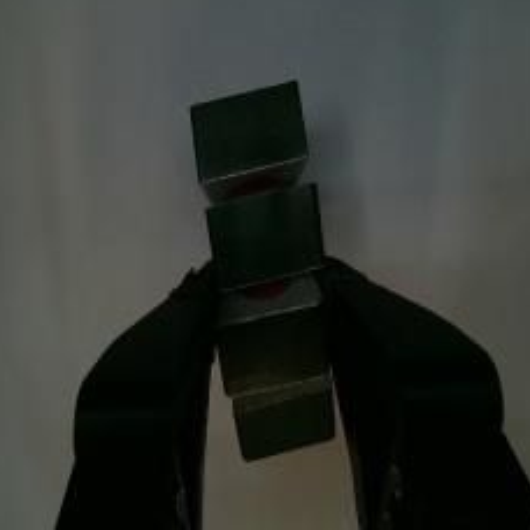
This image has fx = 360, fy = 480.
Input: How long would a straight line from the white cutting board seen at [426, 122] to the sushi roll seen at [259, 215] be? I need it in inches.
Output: 3.5
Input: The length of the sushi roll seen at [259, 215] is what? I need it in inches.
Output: 1.2
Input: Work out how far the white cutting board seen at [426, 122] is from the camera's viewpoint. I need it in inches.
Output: 5.9
